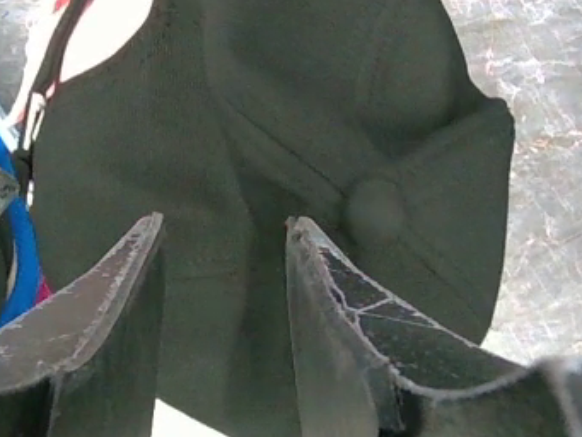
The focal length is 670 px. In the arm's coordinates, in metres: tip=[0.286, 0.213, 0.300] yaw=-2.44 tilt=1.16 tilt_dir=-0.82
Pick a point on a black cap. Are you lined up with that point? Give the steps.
Black cap: at (292, 79)
Where the gripper would land if lowered straight down: (278, 313)
Gap right in the image ≈ 0.015 m
Gap up in the image ≈ 0.046 m
Image right, in the arm's axes = (cos(yaw), sin(yaw)) = (cos(-2.44), sin(-2.44)) = (-0.764, -0.645)
Image up, in the arm's axes = (-sin(yaw), cos(yaw)) = (0.645, -0.764)
Move = gap right · image right + gap up · image up = 0.015 · (-0.764, -0.645) + 0.046 · (0.645, -0.764) = (0.018, -0.045) m
Target = tip + move = (0.286, 0.213) + (0.018, -0.045) = (0.304, 0.168) m
Distance to move = √(0.018² + (-0.045)²) = 0.048 m
Lined up (within 0.02 m)? 0.048 ≥ 0.02, so no
